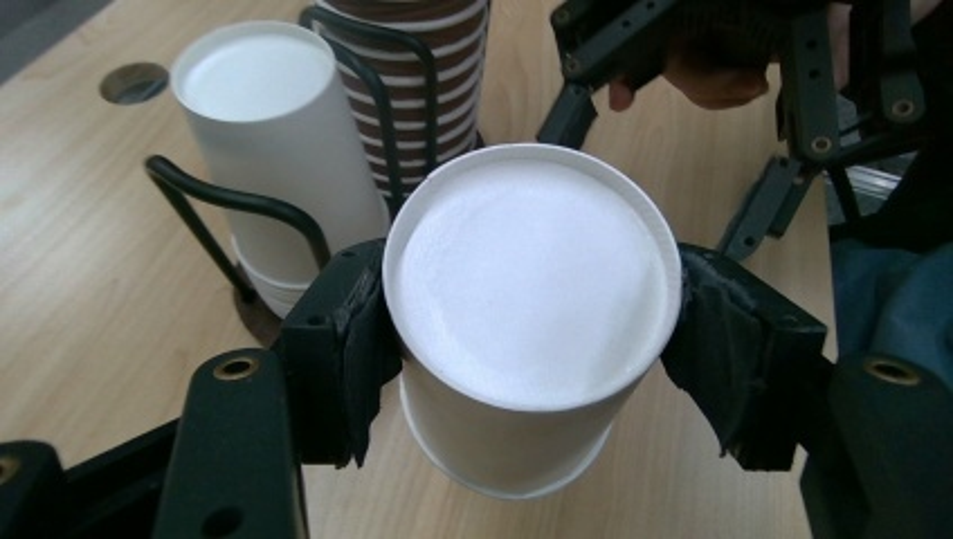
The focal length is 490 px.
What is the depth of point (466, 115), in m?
0.28
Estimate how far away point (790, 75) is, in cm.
15.8
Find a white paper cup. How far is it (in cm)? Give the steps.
Location: (533, 266)
Opposite edges: (389, 234), (634, 385)
Size in the image = √((634 - 389)² + (385 - 234)²) = 288 px
True size ≈ 5.0 cm
Depth = focal length × true size / size in the image = 490 × 5.0 / 288 = 8.5 cm
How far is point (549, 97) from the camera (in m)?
0.39
